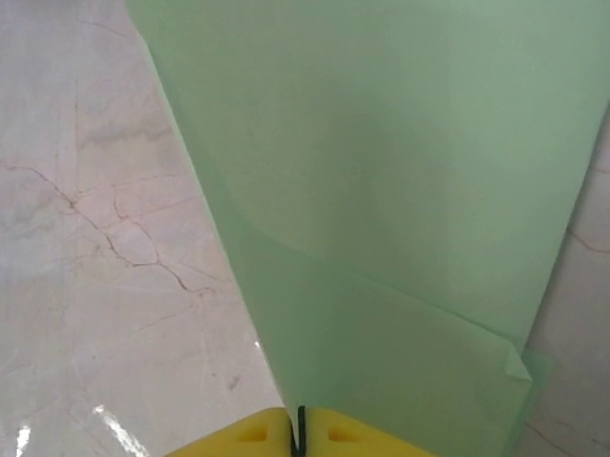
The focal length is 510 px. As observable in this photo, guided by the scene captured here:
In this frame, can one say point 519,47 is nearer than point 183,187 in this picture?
Yes

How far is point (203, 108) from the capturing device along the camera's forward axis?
0.13 metres

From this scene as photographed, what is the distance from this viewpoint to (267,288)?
0.12 m

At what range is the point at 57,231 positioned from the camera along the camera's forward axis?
0.15 metres

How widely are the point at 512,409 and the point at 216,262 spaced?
0.07 metres

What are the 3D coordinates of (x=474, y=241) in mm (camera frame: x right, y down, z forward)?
(30, 2, 92)

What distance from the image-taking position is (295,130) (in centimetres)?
11.3

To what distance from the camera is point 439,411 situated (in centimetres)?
9.3

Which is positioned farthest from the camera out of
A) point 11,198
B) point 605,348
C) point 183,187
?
point 11,198

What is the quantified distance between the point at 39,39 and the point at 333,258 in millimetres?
129

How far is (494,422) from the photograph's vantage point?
89mm

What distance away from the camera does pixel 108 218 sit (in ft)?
0.47

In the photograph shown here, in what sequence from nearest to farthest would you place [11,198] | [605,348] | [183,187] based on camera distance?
[605,348]
[183,187]
[11,198]

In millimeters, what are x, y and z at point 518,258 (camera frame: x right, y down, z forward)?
(37, 5, 89)

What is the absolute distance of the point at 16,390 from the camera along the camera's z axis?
6.33 inches

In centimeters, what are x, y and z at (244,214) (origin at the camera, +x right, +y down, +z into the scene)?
(-1.4, -0.3, 11.9)

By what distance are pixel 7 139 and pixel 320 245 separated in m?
0.13

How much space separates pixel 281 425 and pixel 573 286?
0.174ft

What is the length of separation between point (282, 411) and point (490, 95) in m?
0.07

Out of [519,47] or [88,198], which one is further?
[88,198]

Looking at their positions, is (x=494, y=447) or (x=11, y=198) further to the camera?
(x=11, y=198)

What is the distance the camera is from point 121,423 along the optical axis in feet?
0.45
